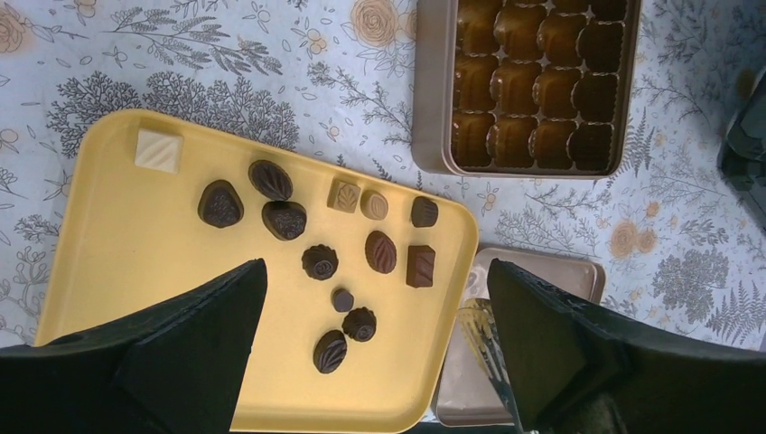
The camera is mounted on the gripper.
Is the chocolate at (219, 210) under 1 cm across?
Nope.
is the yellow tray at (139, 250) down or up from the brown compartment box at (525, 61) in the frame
Down.
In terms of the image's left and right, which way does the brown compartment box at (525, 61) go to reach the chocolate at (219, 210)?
Left.
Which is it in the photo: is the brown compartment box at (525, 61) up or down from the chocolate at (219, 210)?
Up.
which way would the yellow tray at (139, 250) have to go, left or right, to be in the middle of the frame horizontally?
Right.
